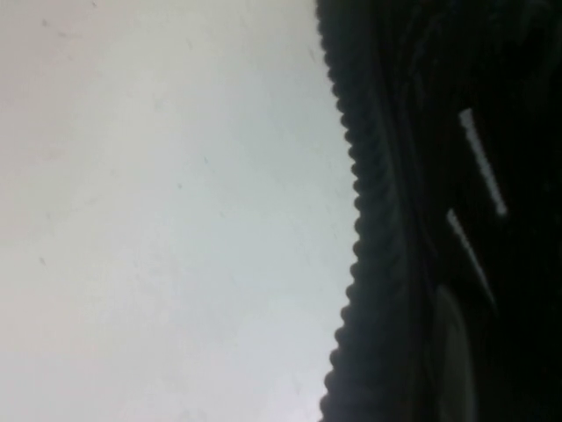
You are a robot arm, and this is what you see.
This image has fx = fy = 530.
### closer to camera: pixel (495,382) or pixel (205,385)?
pixel (495,382)

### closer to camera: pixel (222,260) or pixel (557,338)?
pixel (557,338)

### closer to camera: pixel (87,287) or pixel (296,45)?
pixel (87,287)

